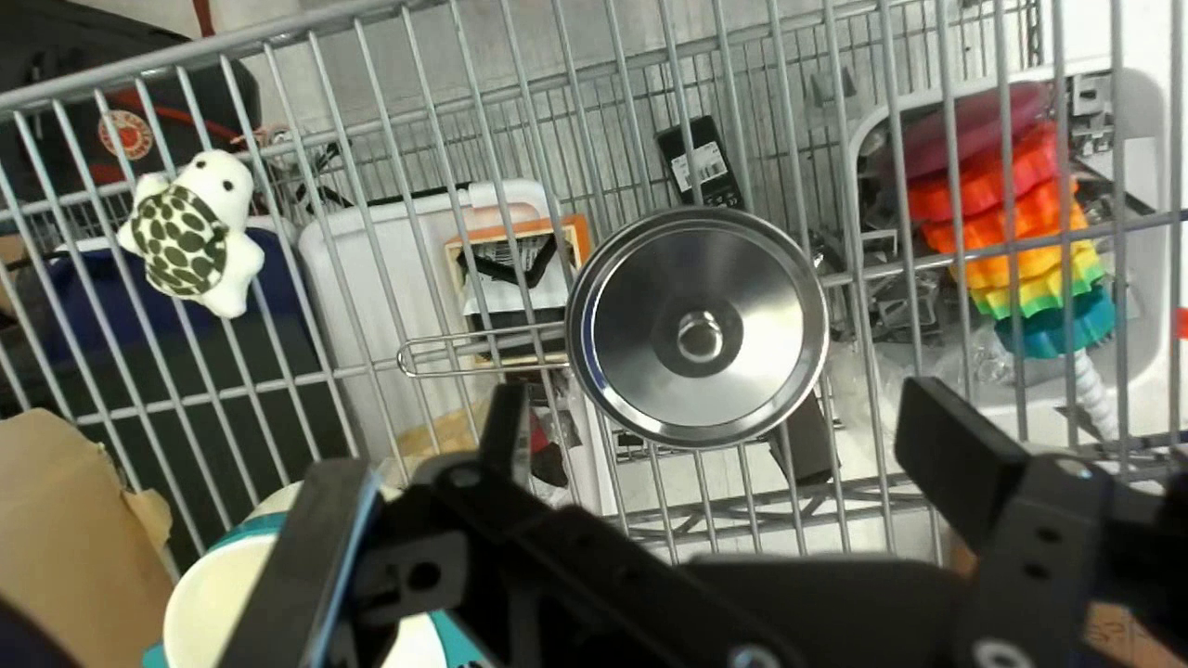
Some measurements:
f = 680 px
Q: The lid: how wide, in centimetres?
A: ~10.8 cm
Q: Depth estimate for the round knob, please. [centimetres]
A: ~28.1 cm
